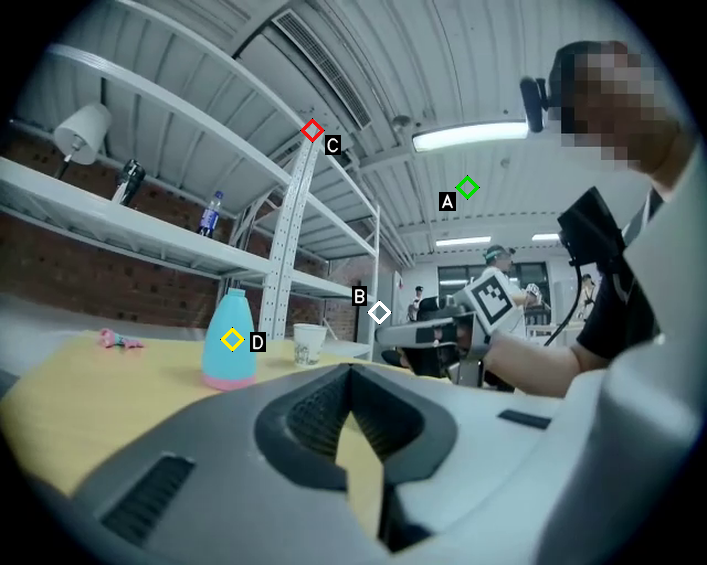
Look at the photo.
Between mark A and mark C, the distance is 2.54 metres.
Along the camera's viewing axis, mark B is 2.28 metres out.
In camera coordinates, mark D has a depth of 0.19 metres.
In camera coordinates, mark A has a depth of 2.12 metres.
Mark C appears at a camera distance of 0.77 metres.
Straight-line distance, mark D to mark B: 2.18 metres.
